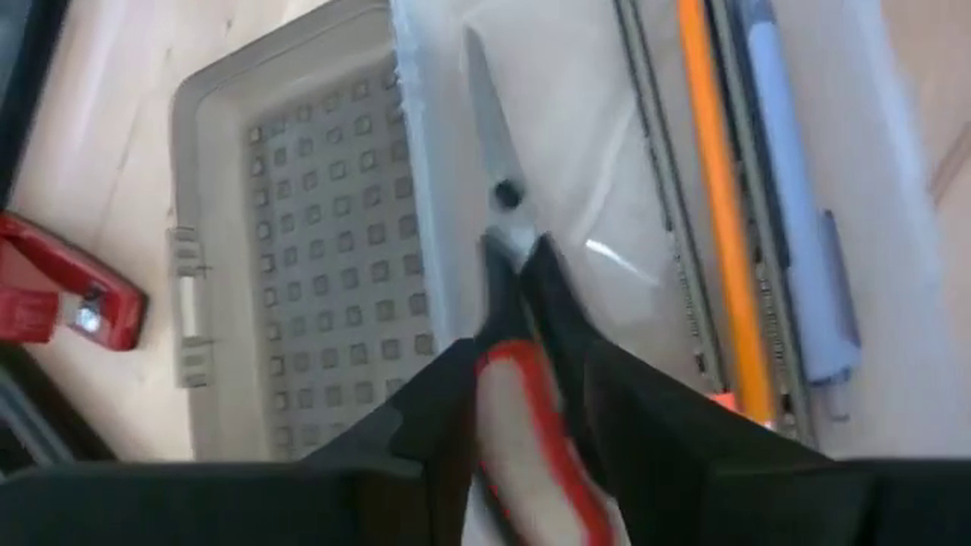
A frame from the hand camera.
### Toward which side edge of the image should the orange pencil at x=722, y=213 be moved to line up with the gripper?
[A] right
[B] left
[B]

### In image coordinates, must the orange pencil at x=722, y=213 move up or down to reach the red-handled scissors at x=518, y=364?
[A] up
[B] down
[B]

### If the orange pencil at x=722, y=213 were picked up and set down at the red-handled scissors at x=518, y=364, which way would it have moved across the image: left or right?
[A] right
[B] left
[B]

